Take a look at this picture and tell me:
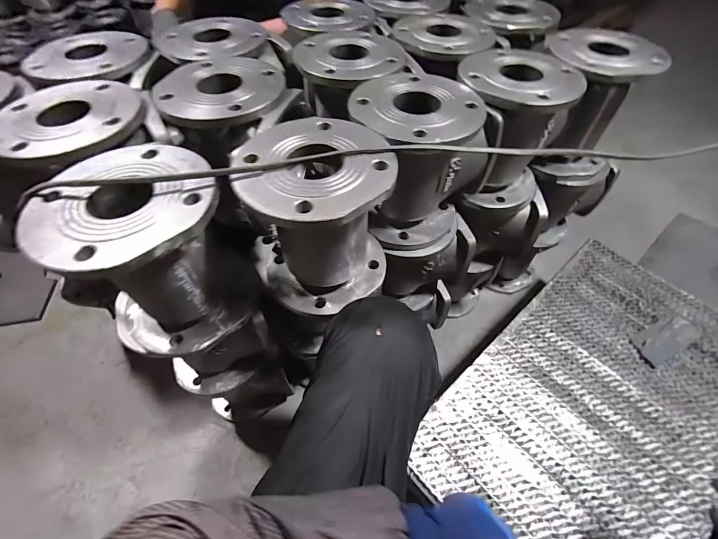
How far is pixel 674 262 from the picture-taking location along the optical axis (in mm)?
1199

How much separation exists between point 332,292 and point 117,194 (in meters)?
0.277

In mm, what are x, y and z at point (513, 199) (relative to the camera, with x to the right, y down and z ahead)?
(277, -126, 613)

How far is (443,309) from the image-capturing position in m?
0.799

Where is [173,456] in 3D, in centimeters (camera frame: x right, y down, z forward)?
(-40.2, 40.3, 73.8)

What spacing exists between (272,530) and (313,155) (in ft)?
1.152

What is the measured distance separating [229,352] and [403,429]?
32.2 cm

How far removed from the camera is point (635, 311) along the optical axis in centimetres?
72.3

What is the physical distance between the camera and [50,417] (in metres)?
0.778

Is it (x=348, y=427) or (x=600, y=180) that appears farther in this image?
(x=600, y=180)

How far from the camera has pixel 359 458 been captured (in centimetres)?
35.2

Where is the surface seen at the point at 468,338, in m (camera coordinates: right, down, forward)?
(0.285, 0.180, 0.886)

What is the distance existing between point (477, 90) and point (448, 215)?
7.46 inches

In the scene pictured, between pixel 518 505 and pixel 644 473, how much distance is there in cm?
21.8

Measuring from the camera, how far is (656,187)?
1.253 meters

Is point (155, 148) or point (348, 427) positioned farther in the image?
point (155, 148)

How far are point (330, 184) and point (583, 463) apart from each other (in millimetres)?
595

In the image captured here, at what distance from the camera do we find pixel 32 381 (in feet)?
2.776

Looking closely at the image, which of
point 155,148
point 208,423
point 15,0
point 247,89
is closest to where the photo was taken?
point 155,148

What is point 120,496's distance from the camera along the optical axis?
68.2 cm

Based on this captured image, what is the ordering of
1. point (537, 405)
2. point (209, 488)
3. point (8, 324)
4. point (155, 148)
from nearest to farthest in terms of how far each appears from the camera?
point (155, 148), point (537, 405), point (209, 488), point (8, 324)

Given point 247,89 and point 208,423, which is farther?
point 208,423

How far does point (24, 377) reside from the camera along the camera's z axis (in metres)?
0.853
